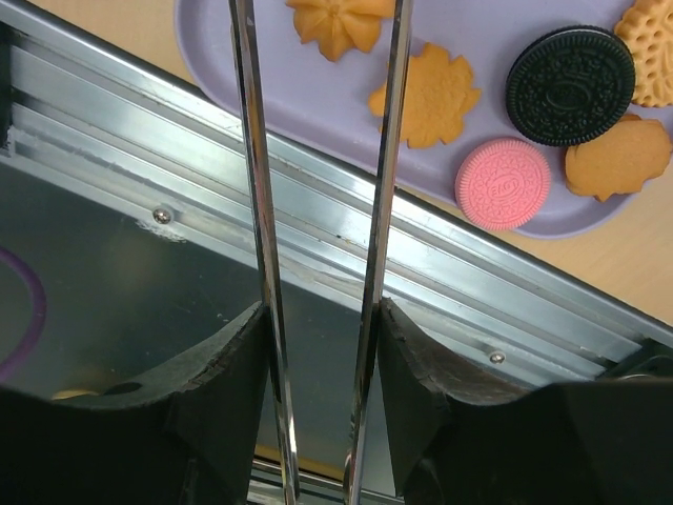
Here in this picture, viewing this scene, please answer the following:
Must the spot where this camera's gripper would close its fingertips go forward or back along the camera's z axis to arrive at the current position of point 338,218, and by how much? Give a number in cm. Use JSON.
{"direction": "forward", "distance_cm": 8.7}

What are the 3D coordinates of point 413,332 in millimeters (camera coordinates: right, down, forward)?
(19, 20, 108)

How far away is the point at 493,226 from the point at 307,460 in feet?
0.99

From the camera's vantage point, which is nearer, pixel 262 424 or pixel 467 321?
pixel 262 424

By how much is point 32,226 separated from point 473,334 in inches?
11.55

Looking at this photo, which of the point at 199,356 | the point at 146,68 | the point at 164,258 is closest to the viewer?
the point at 199,356

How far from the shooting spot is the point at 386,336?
4.35 inches

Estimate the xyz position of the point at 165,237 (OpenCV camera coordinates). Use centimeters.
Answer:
(-10.5, -1.1, 25.2)

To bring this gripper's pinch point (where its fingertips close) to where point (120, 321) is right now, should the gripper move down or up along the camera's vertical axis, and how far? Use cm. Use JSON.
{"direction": "down", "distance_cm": 2.9}

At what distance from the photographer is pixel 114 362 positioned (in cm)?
33.3

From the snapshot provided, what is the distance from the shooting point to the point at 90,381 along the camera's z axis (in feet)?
1.15

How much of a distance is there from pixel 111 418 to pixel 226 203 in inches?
7.86

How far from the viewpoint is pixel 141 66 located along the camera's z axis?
0.19 m

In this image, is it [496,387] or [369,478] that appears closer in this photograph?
[496,387]

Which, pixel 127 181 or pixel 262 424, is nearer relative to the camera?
pixel 262 424

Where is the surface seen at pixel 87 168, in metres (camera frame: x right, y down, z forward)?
(-0.139, -0.048, 0.227)

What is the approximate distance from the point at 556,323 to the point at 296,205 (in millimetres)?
187

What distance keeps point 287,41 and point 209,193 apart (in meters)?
0.09

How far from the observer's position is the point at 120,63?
0.630 ft

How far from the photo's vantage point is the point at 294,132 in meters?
0.20

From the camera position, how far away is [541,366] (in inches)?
11.77

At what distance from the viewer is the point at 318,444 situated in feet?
1.25

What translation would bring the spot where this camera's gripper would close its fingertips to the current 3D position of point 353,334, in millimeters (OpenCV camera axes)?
(16, 36, 143)

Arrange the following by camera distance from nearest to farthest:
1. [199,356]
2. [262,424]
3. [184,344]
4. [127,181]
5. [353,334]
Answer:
[199,356] < [262,424] < [127,181] < [353,334] < [184,344]

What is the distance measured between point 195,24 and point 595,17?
0.16 meters

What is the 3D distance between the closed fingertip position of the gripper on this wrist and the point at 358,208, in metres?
0.10

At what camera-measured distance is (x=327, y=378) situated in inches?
12.74
